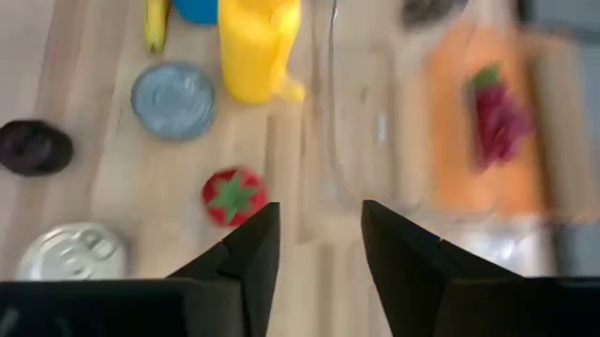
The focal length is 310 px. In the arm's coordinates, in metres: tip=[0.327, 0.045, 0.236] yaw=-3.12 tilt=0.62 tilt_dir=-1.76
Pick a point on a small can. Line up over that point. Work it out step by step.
Small can: pixel (78, 253)
Where the gripper would land: (275, 234)
Offset right in the image ≈ -0.180 m
Offset up in the image ≈ -0.020 m
Image right, in the arm's axes = (cos(yaw), sin(yaw)) = (cos(-3.12), sin(-3.12)) = (-1.000, -0.022)
Image up, in the arm's axes = (-sin(yaw), cos(yaw)) = (0.022, -1.000)
Move = offset right × image right + offset up × image up = -0.180 × (-1.000, -0.022) + (-0.020) × (0.022, -1.000) = (0.180, 0.024) m
Target = tip + move = (0.327, 0.045) + (0.180, 0.024) = (0.507, 0.069) m
Distance to move = √(0.180² + 0.024²) = 0.182 m
Lined up before the move (within 0.02 m)? 0.182 ≥ 0.02, so no
